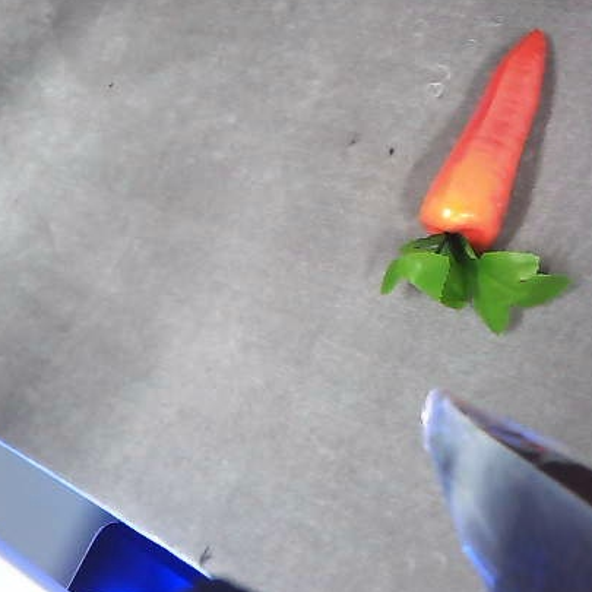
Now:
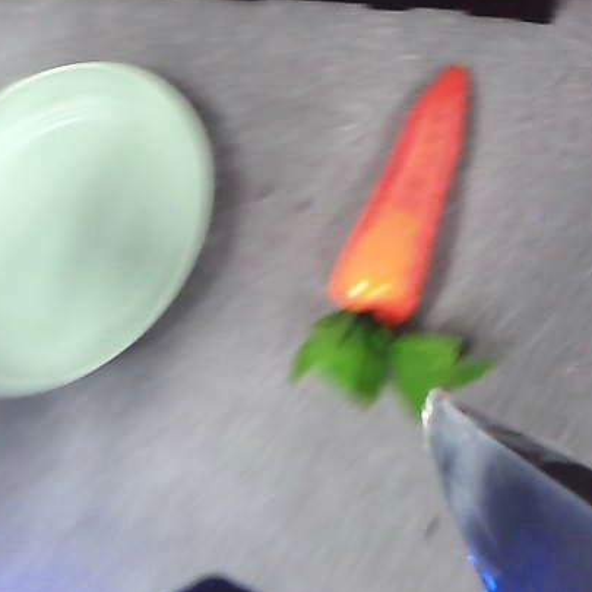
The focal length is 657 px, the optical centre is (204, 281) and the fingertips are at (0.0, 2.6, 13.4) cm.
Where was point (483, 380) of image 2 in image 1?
[557, 301]
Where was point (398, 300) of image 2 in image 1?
[483, 228]
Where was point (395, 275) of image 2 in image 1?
[480, 207]
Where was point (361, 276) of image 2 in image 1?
[450, 205]
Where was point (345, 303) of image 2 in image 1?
[433, 230]
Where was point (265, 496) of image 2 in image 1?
[351, 396]
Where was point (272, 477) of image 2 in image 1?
[358, 381]
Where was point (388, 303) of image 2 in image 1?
[473, 230]
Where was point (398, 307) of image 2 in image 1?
[483, 234]
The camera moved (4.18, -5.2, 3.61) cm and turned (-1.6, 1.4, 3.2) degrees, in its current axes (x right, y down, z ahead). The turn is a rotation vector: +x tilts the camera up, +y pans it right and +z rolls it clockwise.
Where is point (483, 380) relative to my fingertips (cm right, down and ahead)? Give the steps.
Same point in image 1: (557, 301)
Lens distortion: small
With the camera's turn undone = (557, 301) rotated by (1.6, -1.4, -3.2) degrees = (537, 263)
Disparity in y = 263 − 380 = -117 px
Pixels from centre = 263 − 281 = -18 px
Depth = (focal length × move down − pixels from centre × move ahead) / disparity = (657 × (-5.2) − (-18) × 3.61) / (-117) = (-3416.4 − (-64.98)) / (-117) = -3351.42 / (-117) = 28.6 cm
Right of the camera = (x − centre x) × depth / focal length = (483 − 204) × 28.6 / 657 = 12.1 cm
Down from the camera = (y − centre y) × depth / focal length = (380 − 281) × 28.6 / 657 = 4.3 cm
Offset = (right, down, depth) − fingertips = (12.1, 4.3, 28.6) − (0.0, 2.6, 13.4) = (12.1, 1.7, 15.2) cm
Between the fingers? no
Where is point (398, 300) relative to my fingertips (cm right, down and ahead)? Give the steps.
Same point in image 1: (483, 228)
Lens distortion: small
With the camera's turn undone = (483, 228) rotated by (1.6, -1.4, -3.2) degrees = (461, 195)
Disparity in y = 195 − 300 = -105 px
Pixels from centre = 195 − 281 = -86 px
Depth = (focal length × move down − pixels from centre × move ahead) / disparity = (657 × (-5.2) − (-86) × 3.61) / (-105) = (-3416.4 − (-310.46)) / (-105) = -3105.94 / (-105) = 29.6 cm
Right of the camera = (x − centre x) × depth / focal length = (398 − 204) × 29.6 / 657 = 8.7 cm
Down from the camera = (y − centre y) × depth / focal length = (300 − 281) × 29.6 / 657 = 0.9 cm
Offset = (right, down, depth) − fingertips = (8.7, 0.9, 29.6) − (0.0, 2.6, 13.4) = (8.7, -1.7, 16.2) cm
Between the fingers? no
